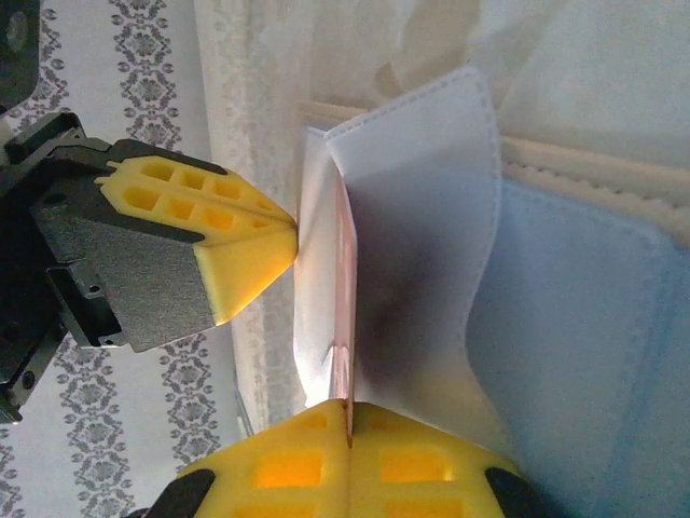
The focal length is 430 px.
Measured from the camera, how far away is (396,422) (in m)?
0.079

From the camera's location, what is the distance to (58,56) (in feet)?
1.802

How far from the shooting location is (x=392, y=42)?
95mm

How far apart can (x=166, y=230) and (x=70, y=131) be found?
0.269 ft

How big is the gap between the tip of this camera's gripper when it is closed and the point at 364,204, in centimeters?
5.2

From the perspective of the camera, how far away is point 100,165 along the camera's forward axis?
13.7cm

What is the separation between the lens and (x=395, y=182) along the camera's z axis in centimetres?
9.3

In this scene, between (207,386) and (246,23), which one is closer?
(246,23)

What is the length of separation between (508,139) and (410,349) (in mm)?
54

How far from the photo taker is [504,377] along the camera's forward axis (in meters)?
0.073

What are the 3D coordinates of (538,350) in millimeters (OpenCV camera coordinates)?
(30, 13, 65)

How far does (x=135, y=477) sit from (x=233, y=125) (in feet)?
1.885

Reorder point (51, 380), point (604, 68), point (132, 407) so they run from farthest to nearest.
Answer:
point (132, 407) > point (51, 380) > point (604, 68)

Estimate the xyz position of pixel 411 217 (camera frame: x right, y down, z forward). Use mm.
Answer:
(14, -10, 91)

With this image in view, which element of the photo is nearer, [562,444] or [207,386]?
[562,444]

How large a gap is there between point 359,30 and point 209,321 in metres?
0.100

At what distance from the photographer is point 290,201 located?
19.9 cm

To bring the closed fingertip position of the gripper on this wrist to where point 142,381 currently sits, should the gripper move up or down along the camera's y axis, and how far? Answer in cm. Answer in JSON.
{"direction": "down", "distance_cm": 14.0}

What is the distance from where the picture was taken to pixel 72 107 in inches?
22.05

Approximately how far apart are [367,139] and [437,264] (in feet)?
0.115

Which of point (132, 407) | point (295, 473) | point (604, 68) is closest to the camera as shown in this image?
point (604, 68)

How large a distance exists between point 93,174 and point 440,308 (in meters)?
0.118

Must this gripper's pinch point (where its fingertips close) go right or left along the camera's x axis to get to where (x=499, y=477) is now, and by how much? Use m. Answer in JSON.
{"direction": "right", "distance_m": 0.022}

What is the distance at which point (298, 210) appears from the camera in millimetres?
157

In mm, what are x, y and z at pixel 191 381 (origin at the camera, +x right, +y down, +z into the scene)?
(-236, 181, 649)

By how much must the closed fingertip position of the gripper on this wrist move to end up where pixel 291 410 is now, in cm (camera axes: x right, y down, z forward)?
(-3.4, 5.6, 16.9)
